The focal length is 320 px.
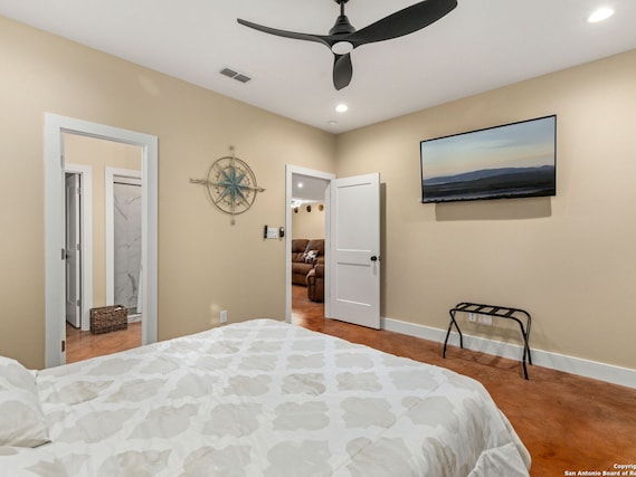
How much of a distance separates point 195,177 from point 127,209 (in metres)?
1.86

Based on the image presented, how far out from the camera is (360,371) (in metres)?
1.55

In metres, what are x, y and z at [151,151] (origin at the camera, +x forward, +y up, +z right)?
(2.84, 0.78, -1.50)

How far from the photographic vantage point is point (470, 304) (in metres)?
3.51

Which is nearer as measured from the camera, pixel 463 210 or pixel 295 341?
pixel 295 341

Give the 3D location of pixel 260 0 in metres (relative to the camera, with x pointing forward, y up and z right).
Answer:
(2.03, 1.51, -0.36)

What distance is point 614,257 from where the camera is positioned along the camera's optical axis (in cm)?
283

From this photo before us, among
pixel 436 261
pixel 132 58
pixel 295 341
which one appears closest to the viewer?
pixel 295 341

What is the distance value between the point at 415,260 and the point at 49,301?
3618 mm

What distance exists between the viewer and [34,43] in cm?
223

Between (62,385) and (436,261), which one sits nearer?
(62,385)

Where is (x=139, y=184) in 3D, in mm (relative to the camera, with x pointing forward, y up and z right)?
(4442, 755, -2526)

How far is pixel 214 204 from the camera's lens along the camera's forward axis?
333 centimetres

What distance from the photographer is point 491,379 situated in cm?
286

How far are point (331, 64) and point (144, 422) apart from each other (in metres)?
2.85

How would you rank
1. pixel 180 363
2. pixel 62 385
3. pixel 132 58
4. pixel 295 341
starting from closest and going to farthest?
pixel 62 385, pixel 180 363, pixel 295 341, pixel 132 58

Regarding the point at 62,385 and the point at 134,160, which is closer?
the point at 62,385

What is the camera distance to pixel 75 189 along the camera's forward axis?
153 inches

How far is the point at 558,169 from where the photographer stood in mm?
3075

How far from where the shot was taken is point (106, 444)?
0.97 meters

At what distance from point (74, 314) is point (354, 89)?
4294 mm

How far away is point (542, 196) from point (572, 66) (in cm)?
115

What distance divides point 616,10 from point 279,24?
2240 mm
